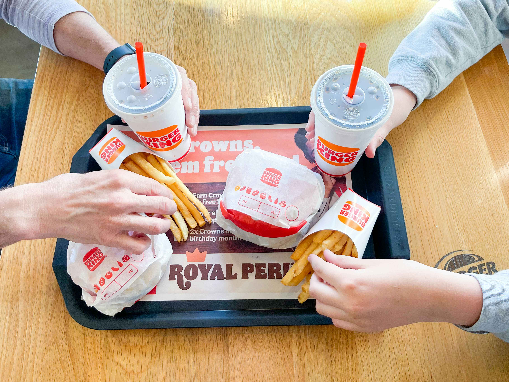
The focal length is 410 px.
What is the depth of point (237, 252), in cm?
56.3
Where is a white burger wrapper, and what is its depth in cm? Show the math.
Position in the image: (270, 199)
Endpoints: (220, 199), (322, 198)
Apparent span = sqrt((322 - 220)^2 + (199 - 198)^2) = 102 px
Real span: about 13.3 cm
Depth = focal length * real span / apparent span = 410 * 13.3 / 102 = 53.5 cm
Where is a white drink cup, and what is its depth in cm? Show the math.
Position in the image: (347, 117)
Endpoints: (328, 174), (364, 67)
Apparent span = sqrt((364 - 328)^2 + (174 - 67)^2) = 113 px
Real span: about 13.3 cm
Depth = focal length * real span / apparent span = 410 * 13.3 / 113 = 48.3 cm
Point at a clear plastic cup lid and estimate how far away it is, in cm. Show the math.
Position in the image: (361, 102)
Endpoints: (316, 93), (391, 102)
Apparent span = sqrt((391 - 316)^2 + (102 - 93)^2) = 76 px
Real span: about 8.9 cm
Depth = focal length * real span / apparent span = 410 * 8.9 / 76 = 48.0 cm
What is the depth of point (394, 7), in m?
0.679
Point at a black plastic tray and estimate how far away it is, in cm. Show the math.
Position in the image: (251, 310)
Endpoints: (65, 302), (399, 193)
Apparent span = sqrt((399 - 65)^2 + (302 - 193)^2) = 351 px
Real span: about 45.9 cm
Depth = focal length * real span / apparent span = 410 * 45.9 / 351 = 53.6 cm
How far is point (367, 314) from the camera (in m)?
0.462
